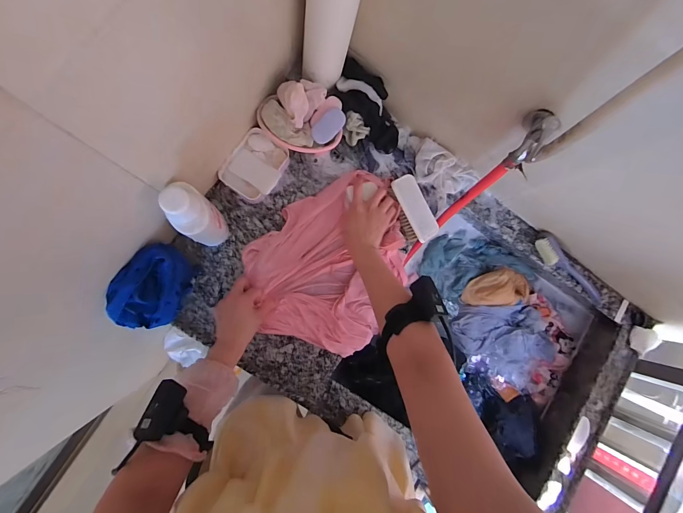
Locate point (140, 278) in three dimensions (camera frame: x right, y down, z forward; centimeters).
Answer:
(-31.1, 3.4, 49.6)

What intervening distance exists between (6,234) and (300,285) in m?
0.421

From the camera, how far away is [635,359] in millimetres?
762

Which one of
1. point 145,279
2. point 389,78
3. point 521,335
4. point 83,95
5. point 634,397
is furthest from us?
point 634,397

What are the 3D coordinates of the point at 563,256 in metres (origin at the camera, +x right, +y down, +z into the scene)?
(0.488, 0.001, 0.705)

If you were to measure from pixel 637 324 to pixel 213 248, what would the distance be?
38.77 inches

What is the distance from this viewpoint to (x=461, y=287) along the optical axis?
82.6 cm

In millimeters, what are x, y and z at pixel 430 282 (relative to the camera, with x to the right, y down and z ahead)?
(134, 39, 483)

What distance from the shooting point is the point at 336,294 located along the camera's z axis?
645 millimetres

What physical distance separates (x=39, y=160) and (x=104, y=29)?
4.62 inches

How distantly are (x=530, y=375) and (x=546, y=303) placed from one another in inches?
7.64

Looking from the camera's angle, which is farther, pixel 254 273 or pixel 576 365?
pixel 576 365

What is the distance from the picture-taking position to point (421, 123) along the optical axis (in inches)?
26.00

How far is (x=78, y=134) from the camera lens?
280mm

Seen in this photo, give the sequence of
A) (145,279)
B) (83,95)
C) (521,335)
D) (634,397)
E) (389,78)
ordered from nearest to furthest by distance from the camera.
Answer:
(83,95) < (145,279) < (389,78) < (521,335) < (634,397)

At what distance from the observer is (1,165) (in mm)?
238

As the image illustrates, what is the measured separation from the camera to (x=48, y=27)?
8.43 inches

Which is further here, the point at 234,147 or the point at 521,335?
the point at 521,335

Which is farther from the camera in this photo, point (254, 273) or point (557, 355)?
point (557, 355)

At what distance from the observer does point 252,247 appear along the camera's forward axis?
0.623 metres

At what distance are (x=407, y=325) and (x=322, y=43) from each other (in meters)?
0.458

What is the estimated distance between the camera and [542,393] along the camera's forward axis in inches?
33.18

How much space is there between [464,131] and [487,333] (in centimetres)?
51.1
